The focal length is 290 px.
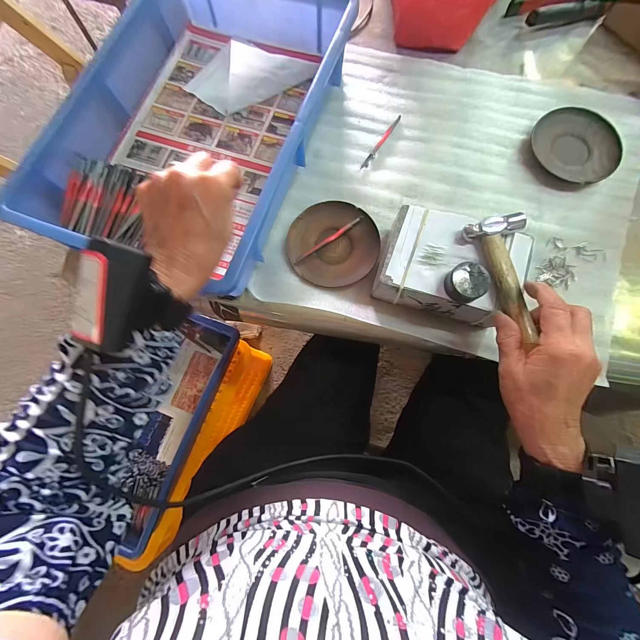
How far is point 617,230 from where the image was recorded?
384mm

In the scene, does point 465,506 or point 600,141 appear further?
point 600,141

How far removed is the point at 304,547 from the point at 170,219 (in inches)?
10.34

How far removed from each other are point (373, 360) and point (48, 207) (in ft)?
1.550

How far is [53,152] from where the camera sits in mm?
346

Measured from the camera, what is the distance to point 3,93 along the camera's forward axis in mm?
1113

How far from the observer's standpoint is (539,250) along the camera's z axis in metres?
0.379

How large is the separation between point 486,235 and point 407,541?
30.3 cm

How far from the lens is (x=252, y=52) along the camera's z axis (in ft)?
1.247

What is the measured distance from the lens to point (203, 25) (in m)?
0.462

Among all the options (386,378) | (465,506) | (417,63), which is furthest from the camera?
(386,378)

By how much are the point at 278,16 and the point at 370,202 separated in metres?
0.309

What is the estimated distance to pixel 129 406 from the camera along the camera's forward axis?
24.4cm

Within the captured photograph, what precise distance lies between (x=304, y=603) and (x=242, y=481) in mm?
169

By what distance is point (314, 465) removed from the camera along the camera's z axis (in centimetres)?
39.6

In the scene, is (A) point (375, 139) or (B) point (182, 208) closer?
(B) point (182, 208)

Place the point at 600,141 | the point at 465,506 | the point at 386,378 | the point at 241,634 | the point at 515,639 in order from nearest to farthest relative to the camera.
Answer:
the point at 241,634, the point at 515,639, the point at 465,506, the point at 600,141, the point at 386,378

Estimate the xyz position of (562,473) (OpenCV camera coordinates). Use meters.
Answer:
(0.192, 0.122, 0.232)

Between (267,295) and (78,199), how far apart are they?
0.268 meters

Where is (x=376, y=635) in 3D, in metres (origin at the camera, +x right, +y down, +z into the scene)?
(0.033, 0.180, 0.168)

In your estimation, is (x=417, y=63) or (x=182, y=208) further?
(x=417, y=63)

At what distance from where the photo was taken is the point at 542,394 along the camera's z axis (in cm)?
24.0

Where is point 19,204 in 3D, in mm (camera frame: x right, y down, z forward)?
(-340, -130, 332)
